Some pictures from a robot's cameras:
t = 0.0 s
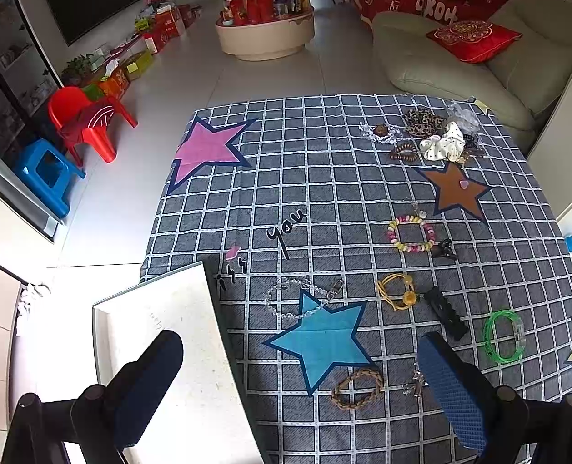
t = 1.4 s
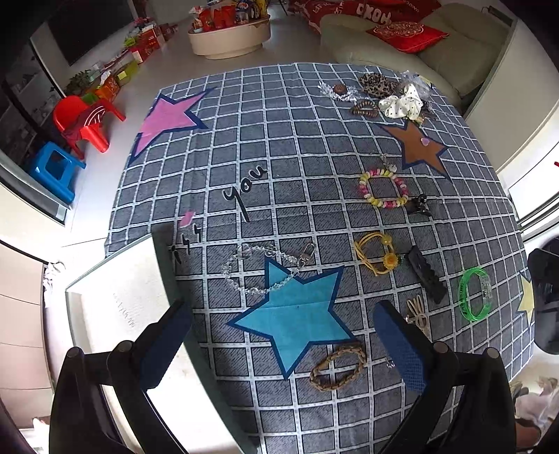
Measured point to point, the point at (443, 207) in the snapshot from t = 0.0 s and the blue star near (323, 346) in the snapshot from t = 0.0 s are 0.286 m apart.
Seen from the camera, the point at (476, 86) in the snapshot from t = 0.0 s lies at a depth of 0.733 m.
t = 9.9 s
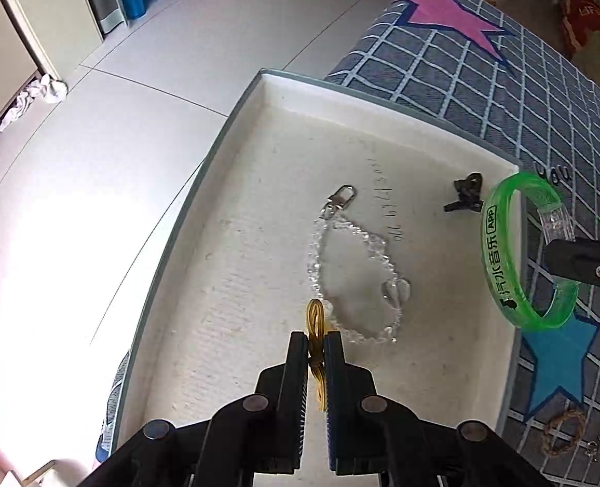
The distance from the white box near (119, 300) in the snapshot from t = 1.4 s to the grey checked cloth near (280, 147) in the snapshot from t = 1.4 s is 0.331 m.
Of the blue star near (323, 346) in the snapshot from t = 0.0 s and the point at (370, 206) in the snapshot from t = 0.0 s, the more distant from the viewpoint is the point at (370, 206) in the snapshot from t = 0.0 s.
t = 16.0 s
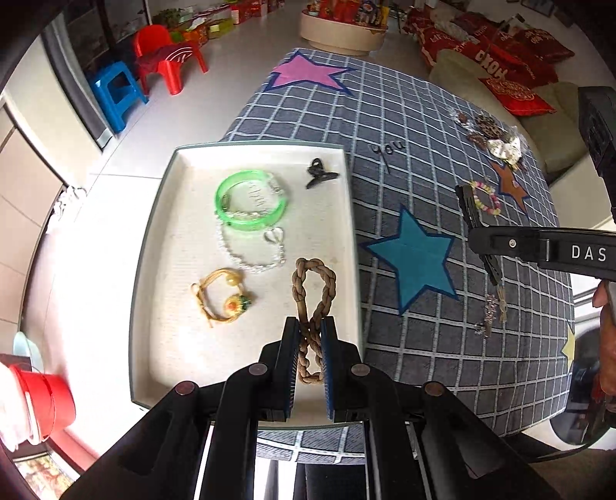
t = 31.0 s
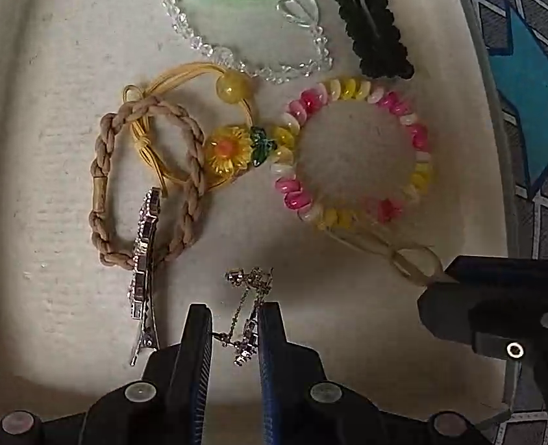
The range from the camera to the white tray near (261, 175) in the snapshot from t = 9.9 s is 0.208 m.
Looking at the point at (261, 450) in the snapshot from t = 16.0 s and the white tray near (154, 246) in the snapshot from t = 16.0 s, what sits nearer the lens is the point at (261, 450) in the snapshot from t = 16.0 s.
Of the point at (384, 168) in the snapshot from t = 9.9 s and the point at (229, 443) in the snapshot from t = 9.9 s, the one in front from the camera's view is the point at (229, 443) in the snapshot from t = 9.9 s.
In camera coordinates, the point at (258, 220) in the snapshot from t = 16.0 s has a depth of 0.222 m.
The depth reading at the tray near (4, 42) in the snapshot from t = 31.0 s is 0.128 m.
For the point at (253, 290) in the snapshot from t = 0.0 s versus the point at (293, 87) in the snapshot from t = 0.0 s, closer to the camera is the point at (253, 290) in the snapshot from t = 0.0 s.
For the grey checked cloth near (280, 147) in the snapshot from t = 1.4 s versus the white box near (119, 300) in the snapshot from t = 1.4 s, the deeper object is the grey checked cloth.
